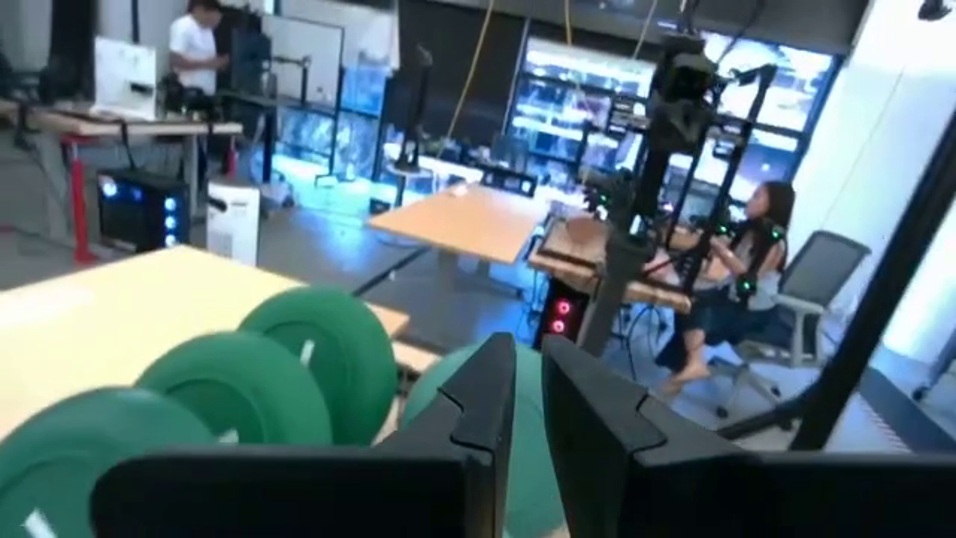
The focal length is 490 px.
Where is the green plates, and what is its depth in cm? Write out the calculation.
Pixel: (330, 351)
Edges: (283, 293), (386, 417)
Size in pixels = √((386 − 283)² + (417 − 293)²) = 161 px
Real size ≈ 21.4 cm
Depth = focal length × real size ÷ size in pixels = 490 × 21.4 ÷ 161 = 65.1 cm
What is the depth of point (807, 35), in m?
4.034
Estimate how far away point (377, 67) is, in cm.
446.6
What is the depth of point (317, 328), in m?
0.611
